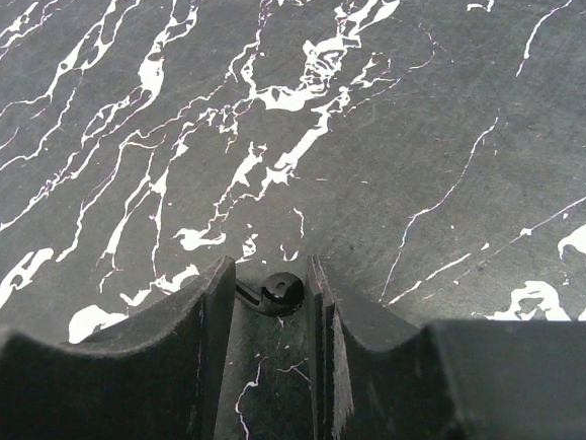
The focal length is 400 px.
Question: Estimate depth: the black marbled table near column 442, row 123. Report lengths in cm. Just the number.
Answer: 16.6

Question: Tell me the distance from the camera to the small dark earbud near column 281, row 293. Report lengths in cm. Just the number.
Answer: 14.8

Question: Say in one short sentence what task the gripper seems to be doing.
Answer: The gripper seems to be picking up a small dark object from the surface.

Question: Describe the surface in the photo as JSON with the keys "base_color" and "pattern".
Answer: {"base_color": "dark grey", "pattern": "white marble-like veins"}

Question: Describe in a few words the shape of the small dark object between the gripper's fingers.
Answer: Rounded end with a short stem

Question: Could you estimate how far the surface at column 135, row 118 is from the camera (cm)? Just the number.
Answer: 20.7

